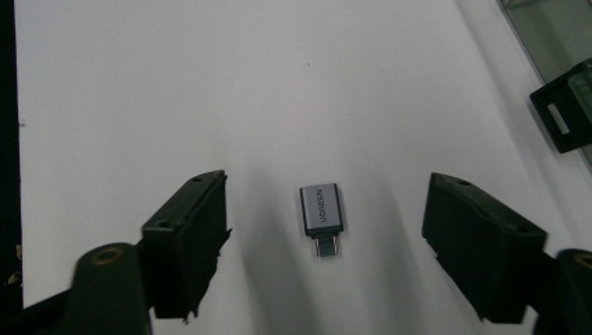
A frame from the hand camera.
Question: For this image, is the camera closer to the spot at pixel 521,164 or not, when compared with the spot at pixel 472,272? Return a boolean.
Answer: false

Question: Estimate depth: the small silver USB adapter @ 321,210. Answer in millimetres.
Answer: Looks like 113 millimeters.

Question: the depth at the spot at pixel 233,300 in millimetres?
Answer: Estimated at 112 millimeters.

